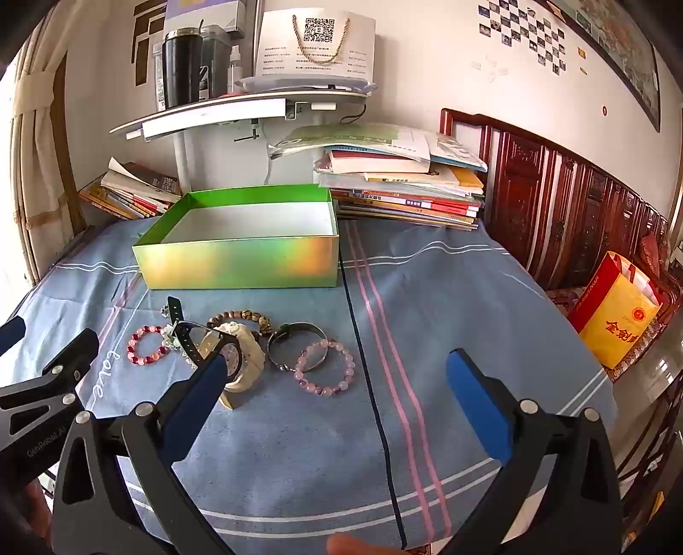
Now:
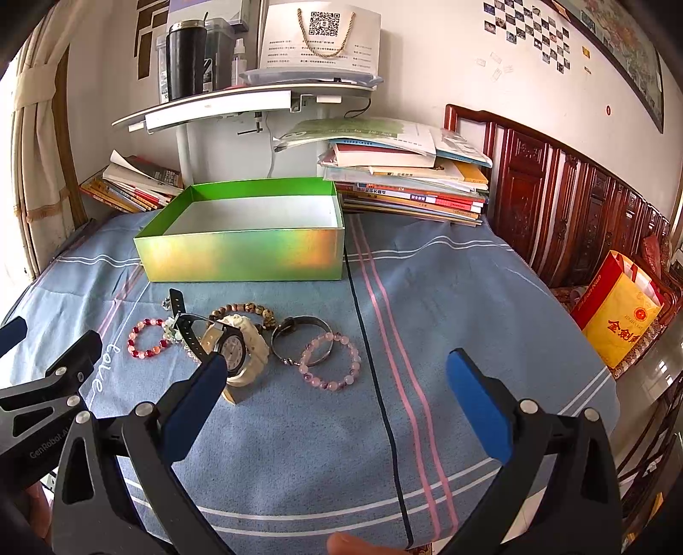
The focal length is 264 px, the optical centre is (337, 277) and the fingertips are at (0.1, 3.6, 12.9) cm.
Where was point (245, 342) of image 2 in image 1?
[242, 349]
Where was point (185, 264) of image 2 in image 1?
[183, 271]
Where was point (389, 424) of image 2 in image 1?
[382, 428]
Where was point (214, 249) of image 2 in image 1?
[211, 257]
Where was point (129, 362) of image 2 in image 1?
[129, 368]
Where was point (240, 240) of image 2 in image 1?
[236, 249]
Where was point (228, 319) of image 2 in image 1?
[225, 326]
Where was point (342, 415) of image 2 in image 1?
[336, 420]
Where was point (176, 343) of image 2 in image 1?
[174, 349]
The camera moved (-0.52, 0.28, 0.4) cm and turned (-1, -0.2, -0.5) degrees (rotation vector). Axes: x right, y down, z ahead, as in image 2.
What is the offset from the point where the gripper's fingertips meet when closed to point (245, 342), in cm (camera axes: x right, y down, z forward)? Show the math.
In image 1: (242, 349)
Lens distortion: small
Corrected for the turn = (242, 349) rotated by (1, 0.2, 0.5) degrees = (243, 343)
Shift in x = 243 − 245 = -2 px, too small to triangulate
Estimated depth ≈ 19.9 cm
Right of the camera ≈ -7.4 cm
Down from the camera ≈ 5.2 cm
From the fingertips = (right, down, depth) − fingertips = (-7.4, 5.2, 19.9) − (0.1, 3.6, 12.9) = (-7.5, 1.6, 7.0) cm
Would the fingertips close on that exact spot? no
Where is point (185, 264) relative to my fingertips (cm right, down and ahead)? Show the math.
In image 1: (183, 271)
Lens distortion: too large to triangulate
Estimated depth ≈ 29.3 cm
Right of the camera ≈ -19.2 cm
Down from the camera ≈ -1.7 cm
From the fingertips = (right, down, depth) − fingertips = (-19.2, -1.7, 29.3) − (0.1, 3.6, 12.9) = (-19.3, -5.3, 16.4) cm
Would the fingertips close on that exact spot? no
